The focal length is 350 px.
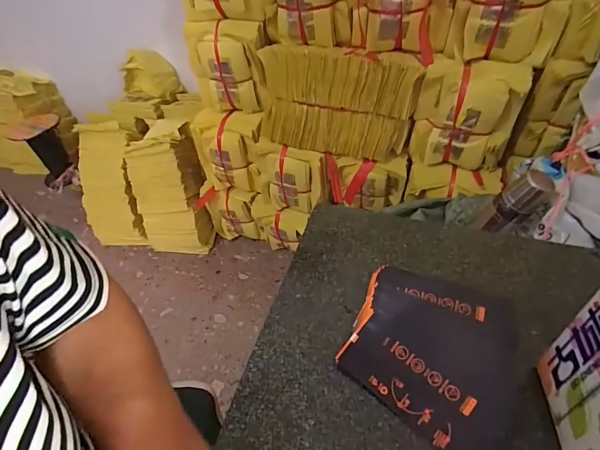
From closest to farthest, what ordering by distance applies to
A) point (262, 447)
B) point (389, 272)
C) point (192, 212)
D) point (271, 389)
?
point (262, 447), point (271, 389), point (389, 272), point (192, 212)

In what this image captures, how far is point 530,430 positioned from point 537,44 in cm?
82.2

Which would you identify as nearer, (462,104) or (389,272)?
(389,272)

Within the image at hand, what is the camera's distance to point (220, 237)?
1.521m

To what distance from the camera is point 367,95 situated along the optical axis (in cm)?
90.3

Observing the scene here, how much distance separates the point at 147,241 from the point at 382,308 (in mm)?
1325

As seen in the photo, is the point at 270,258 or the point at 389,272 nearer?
the point at 389,272

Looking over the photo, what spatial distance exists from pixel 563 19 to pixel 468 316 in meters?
0.760

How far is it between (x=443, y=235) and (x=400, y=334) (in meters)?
0.171

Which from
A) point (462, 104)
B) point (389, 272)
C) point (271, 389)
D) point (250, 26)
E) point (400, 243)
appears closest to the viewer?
point (271, 389)

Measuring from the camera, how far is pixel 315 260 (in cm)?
41.7

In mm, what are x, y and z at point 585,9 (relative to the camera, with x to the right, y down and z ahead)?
(560, -422, 696)

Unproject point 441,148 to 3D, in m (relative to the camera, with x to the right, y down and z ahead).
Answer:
(0.369, -0.199, 0.928)

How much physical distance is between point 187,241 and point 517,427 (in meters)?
1.293

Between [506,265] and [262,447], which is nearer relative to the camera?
[262,447]

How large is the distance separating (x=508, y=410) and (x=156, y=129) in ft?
4.505

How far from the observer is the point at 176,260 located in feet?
4.731

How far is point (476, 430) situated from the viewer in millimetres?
275

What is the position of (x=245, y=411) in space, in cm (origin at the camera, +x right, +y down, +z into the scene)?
(-4.5, 15.5, 29.5)

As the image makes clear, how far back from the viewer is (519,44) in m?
0.787

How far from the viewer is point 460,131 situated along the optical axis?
0.869 m

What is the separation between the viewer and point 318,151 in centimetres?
105.3

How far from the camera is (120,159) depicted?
1.338 metres
